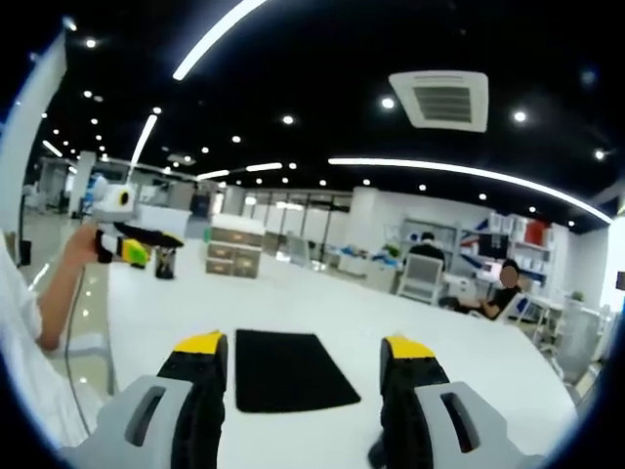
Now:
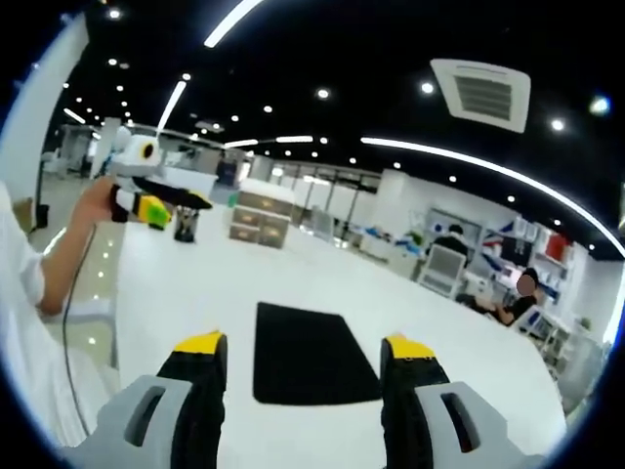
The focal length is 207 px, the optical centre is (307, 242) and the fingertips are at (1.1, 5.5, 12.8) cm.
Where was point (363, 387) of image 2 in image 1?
[340, 394]
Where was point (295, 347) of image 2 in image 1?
[272, 365]
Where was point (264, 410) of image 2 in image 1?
[248, 419]
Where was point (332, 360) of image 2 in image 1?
[308, 373]
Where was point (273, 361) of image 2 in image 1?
[253, 377]
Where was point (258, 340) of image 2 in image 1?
[237, 361]
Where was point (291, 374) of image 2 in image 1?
[270, 388]
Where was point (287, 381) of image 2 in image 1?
[267, 394]
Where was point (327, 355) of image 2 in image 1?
[303, 369]
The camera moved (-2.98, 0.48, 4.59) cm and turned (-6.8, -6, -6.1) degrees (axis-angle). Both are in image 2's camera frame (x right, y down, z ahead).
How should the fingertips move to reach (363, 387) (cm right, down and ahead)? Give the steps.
Same point in image 1: (340, 394)
Lens distortion: too large to triangulate
Estimated depth ≈ 25.3 cm
Right of the camera ≈ 8.6 cm
Down from the camera ≈ 22.4 cm
Offset = (right, down, depth) - fingertips = (8.6, 22.4, 25.3) - (1.1, 5.5, 12.8) = (7.5, 16.9, 12.5) cm
Between the fingers? no
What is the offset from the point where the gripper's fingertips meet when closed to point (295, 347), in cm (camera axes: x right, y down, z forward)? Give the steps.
Same point in image 1: (272, 365)
Lens distortion: too large to triangulate
Estimated depth ≈ 31.8 cm
Right of the camera ≈ -2.1 cm
Down from the camera ≈ 17.8 cm
Offset = (right, down, depth) - fingertips = (-2.1, 17.8, 31.8) - (1.1, 5.5, 12.8) = (-3.2, 12.3, 19.0) cm
Between the fingers? no
